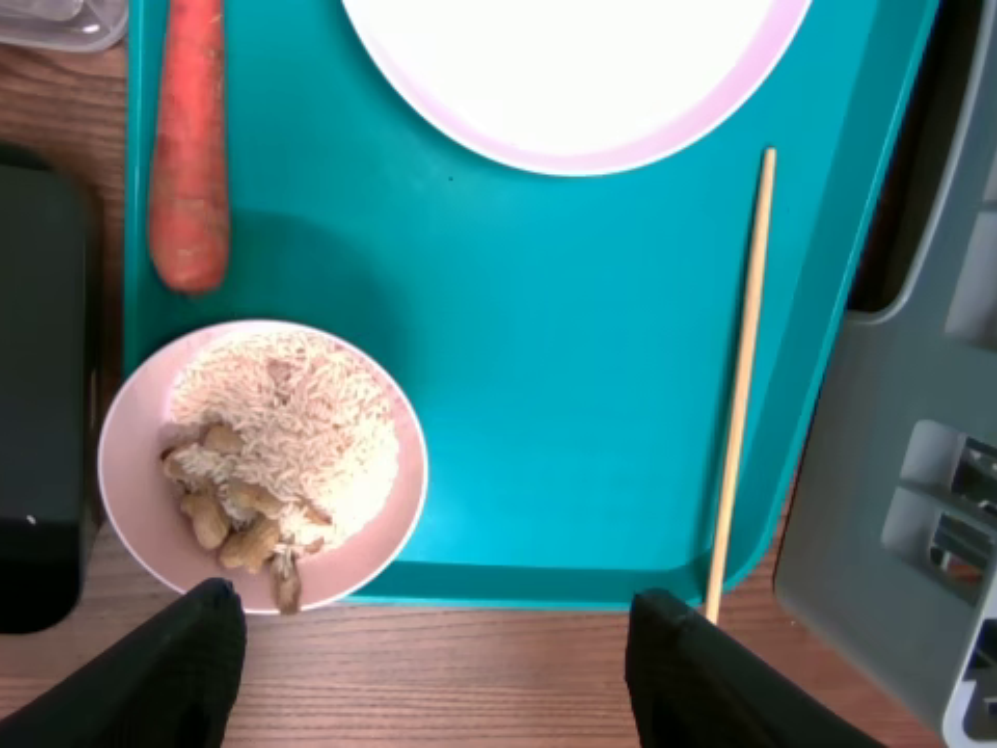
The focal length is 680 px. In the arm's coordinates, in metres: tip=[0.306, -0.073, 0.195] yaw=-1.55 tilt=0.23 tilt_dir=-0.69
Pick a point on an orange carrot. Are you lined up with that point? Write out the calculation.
Orange carrot: at (190, 167)
Where the gripper would land: (363, 326)
Offset right in the image ≈ -0.061 m
Offset up in the image ≈ 0.063 m
Image right, in the arm's axes = (cos(yaw), sin(yaw)) = (cos(-1.55), sin(-1.55)) = (0.021, -1.000)
Image up, in the arm's axes = (-sin(yaw), cos(yaw)) = (1.000, 0.021)
Move = offset right · image right + offset up · image up = -0.061 · (0.021, -1.000) + 0.063 · (1.000, 0.021) = (0.062, 0.062) m
New position = tip + move = (0.306, -0.073) + (0.062, 0.062) = (0.368, -0.011) m
Distance to move = √(0.062² + 0.062²) = 0.088 m
Lined up (within 0.02 m)? 0.088 ≥ 0.02, so no
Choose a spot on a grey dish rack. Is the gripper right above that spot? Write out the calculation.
Grey dish rack: at (941, 559)
Where the gripper would land: (363, 326)
Offset right in the image ≈ 0.227 m
Offset up in the image ≈ -0.084 m
Image right, in the arm's axes = (cos(yaw), sin(yaw)) = (cos(-1.55), sin(-1.55)) = (0.021, -1.000)
Image up, in the arm's axes = (-sin(yaw), cos(yaw)) = (1.000, 0.021)
Move = offset right · image right + offset up · image up = 0.227 · (0.021, -1.000) + (-0.084) · (1.000, 0.021) = (-0.079, -0.229) m
New position = tip + move = (0.306, -0.073) + (-0.079, -0.229) = (0.227, -0.302) m
Distance to move = √((-0.079)² + (-0.229)²) = 0.242 m
Lined up (within 0.02 m)? 0.242 ≥ 0.02, so no
